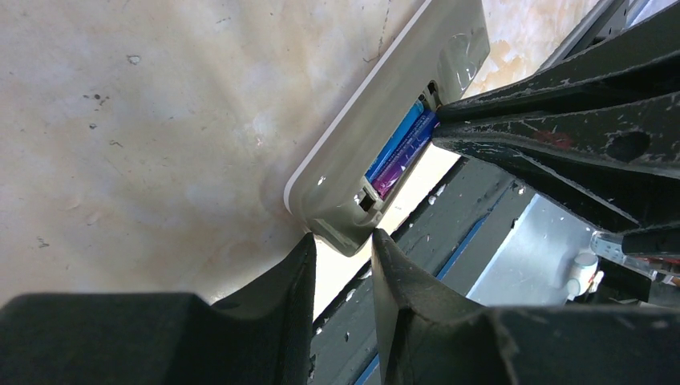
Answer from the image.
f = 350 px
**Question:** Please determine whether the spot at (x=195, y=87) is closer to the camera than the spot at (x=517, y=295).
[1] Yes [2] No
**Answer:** 1

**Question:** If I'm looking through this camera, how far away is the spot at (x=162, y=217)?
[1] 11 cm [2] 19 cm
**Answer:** 1

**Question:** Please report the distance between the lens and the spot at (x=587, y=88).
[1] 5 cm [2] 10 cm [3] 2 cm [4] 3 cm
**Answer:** 2

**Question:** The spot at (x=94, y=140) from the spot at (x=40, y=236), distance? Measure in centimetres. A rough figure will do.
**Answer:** 3 cm

